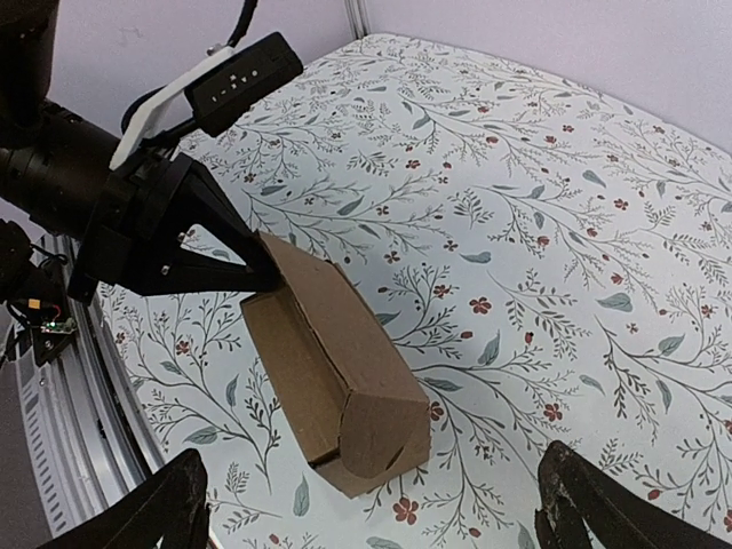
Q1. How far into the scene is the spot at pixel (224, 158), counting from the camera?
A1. 52.2 centimeters

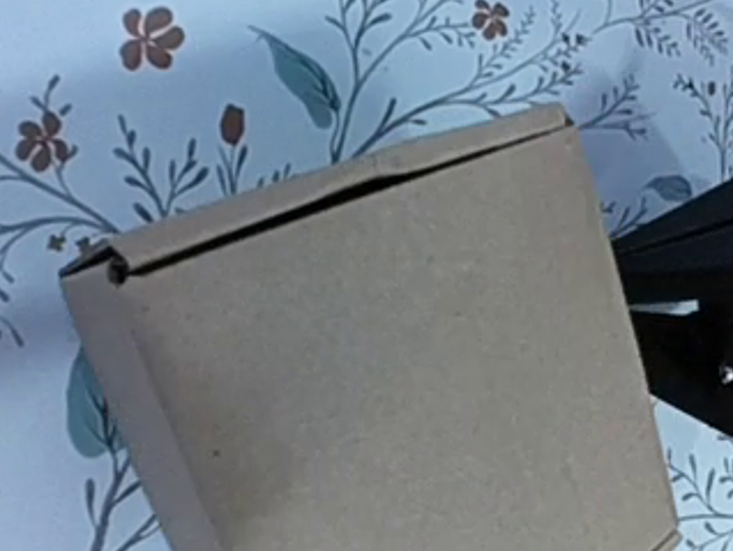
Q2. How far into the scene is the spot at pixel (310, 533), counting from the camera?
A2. 12.7 centimeters

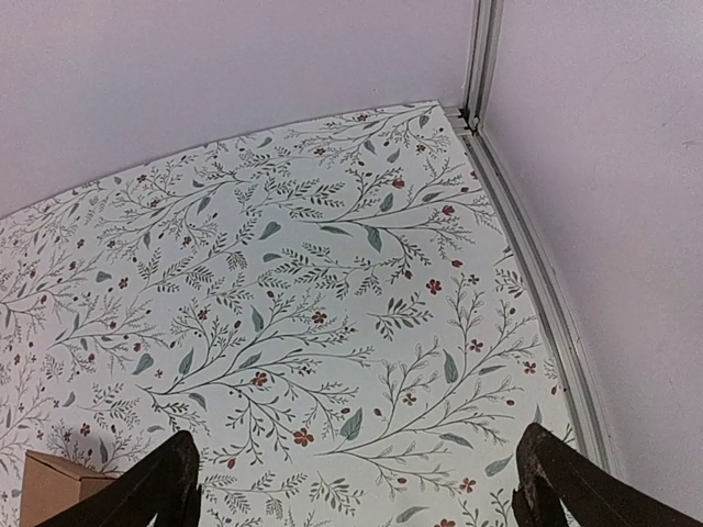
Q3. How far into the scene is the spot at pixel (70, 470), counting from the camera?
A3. 26.8 centimeters

